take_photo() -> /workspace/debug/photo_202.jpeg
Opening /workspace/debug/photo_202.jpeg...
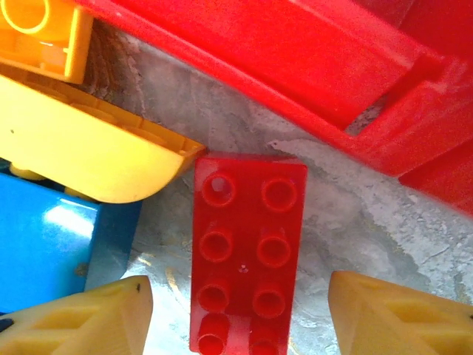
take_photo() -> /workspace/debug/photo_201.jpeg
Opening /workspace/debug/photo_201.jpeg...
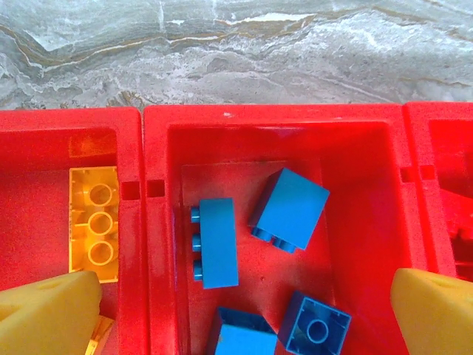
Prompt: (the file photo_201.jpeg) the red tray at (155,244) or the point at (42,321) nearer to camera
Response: The point at (42,321).

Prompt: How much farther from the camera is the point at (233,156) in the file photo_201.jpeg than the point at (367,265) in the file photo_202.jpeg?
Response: 77 millimeters.

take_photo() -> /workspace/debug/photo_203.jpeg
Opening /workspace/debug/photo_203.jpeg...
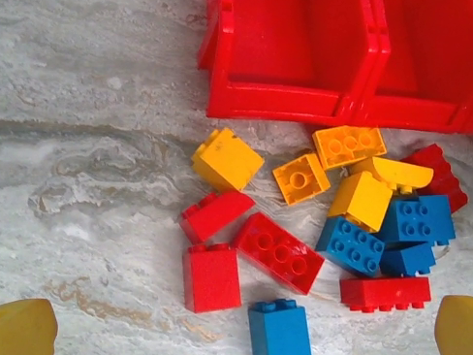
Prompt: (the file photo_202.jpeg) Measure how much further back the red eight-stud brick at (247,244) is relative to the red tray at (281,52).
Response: 30 millimeters.

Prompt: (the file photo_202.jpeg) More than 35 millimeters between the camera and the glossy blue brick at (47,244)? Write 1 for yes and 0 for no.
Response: 1

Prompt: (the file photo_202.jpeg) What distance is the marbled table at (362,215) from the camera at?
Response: 100 millimeters.

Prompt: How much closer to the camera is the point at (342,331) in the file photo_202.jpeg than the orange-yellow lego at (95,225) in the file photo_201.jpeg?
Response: 77 millimeters.

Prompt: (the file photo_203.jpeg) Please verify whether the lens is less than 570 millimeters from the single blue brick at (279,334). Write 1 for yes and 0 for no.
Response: 1

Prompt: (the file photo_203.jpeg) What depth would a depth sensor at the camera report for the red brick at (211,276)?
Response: 250 millimeters.

